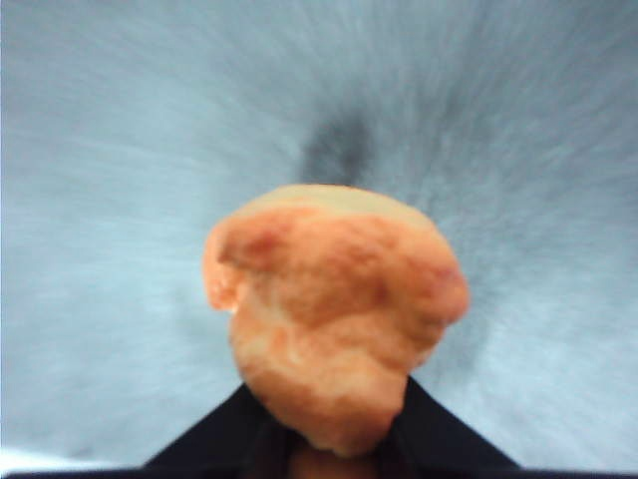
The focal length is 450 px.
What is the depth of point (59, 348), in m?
0.173
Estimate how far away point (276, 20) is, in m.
0.118
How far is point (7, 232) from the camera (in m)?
0.156
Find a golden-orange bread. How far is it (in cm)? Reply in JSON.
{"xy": [342, 284], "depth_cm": 7.4}
